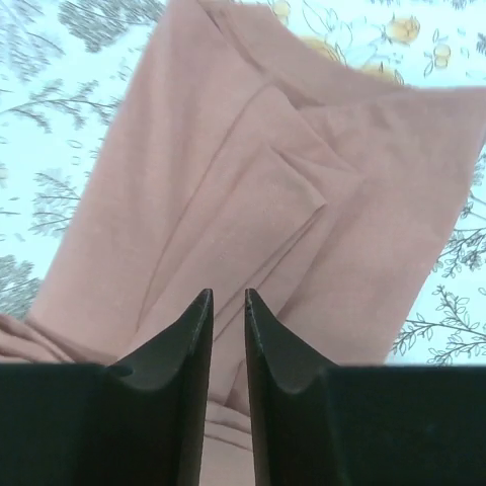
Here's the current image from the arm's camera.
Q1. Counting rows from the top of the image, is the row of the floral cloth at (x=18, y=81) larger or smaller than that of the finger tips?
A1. smaller

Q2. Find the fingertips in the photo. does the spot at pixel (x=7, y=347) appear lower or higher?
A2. lower

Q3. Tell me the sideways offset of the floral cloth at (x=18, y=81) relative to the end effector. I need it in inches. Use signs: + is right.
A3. -5.7

